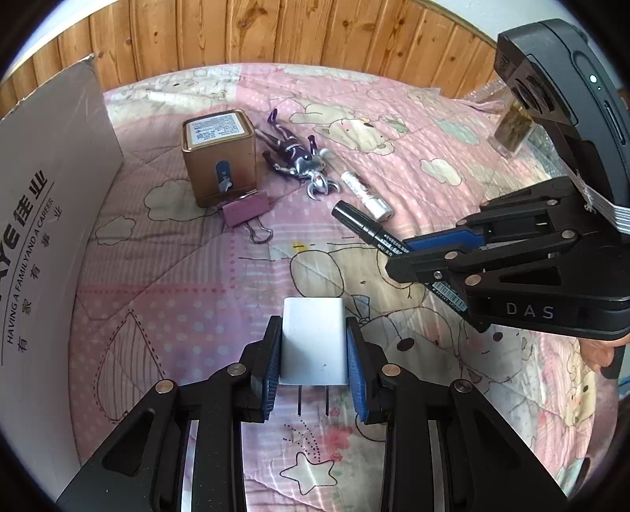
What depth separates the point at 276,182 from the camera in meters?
0.18

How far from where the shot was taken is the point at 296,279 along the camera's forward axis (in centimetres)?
14.0

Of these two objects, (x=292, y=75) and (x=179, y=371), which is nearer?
(x=179, y=371)

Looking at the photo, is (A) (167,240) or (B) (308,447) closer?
(B) (308,447)

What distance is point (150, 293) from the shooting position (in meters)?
0.12

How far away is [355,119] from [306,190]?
14.2 cm

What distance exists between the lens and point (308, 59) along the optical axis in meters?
0.35

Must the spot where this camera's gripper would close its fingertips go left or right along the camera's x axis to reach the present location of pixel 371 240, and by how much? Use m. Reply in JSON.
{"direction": "right", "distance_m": 0.038}

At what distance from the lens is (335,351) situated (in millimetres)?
102

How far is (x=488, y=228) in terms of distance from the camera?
0.12 meters

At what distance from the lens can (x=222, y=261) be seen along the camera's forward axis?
0.14 metres

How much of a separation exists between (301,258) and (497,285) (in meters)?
0.11

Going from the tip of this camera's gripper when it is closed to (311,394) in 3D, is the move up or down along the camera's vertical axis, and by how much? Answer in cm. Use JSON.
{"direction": "down", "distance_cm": 3.2}

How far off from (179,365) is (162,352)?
0.01 metres

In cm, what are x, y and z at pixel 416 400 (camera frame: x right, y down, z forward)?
(3.2, 4.3, 6.1)

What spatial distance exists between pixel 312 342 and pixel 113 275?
0.13 metres

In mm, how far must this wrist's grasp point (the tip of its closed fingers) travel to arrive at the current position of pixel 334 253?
48

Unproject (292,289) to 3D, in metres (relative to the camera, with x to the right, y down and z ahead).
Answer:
(-0.011, 0.016, 0.137)

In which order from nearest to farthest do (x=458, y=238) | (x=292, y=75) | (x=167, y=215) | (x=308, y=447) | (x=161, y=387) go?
(x=161, y=387), (x=308, y=447), (x=458, y=238), (x=167, y=215), (x=292, y=75)

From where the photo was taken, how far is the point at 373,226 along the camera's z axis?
0.15 meters

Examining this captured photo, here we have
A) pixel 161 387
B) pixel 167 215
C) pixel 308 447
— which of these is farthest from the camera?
pixel 167 215

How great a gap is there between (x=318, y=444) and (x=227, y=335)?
0.07 m

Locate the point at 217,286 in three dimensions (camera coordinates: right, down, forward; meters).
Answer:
(-0.054, 0.014, 0.130)

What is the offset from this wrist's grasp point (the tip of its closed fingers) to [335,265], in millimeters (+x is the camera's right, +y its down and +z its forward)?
(15, -32, 18)

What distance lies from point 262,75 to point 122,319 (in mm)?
374

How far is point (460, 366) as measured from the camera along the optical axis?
125 mm

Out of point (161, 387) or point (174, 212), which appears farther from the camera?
point (174, 212)
